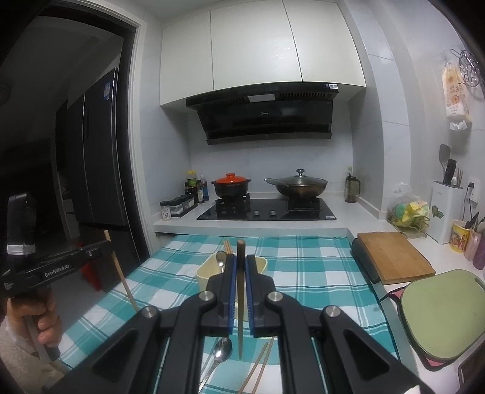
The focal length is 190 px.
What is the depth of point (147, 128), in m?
0.921
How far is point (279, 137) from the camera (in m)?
1.253
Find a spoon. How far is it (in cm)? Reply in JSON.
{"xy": [223, 349], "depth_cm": 31.5}
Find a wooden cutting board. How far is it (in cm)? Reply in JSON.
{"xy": [391, 257], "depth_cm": 43.2}
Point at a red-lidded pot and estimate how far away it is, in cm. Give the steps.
Pixel: (231, 186)
Endpoints: (214, 187), (247, 183)
Span in pixels = sqrt((247 - 214)^2 + (187 - 183)^2) = 33 px
Actual span ≈ 20.3 cm
Depth = focal length * actual span / span in pixels = 190 * 20.3 / 33 = 116.9 cm
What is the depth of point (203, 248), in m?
0.826
